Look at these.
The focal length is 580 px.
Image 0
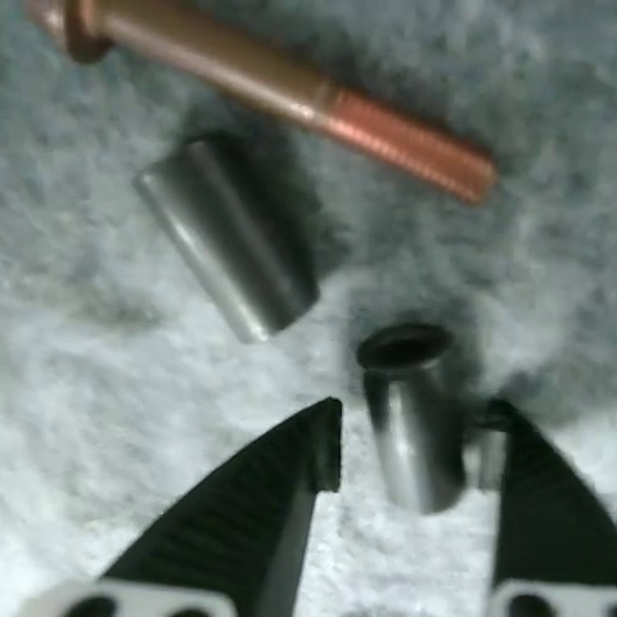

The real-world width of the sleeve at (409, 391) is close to 1.5 cm.
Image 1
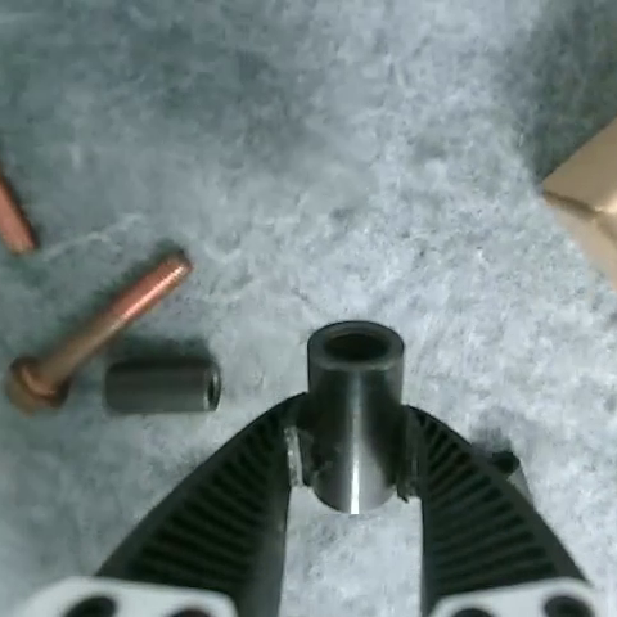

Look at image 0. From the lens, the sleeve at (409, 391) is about 9.1 cm away.
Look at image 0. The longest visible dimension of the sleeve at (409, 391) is 3.3 cm.
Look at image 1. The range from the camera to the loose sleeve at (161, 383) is 18.9 cm.
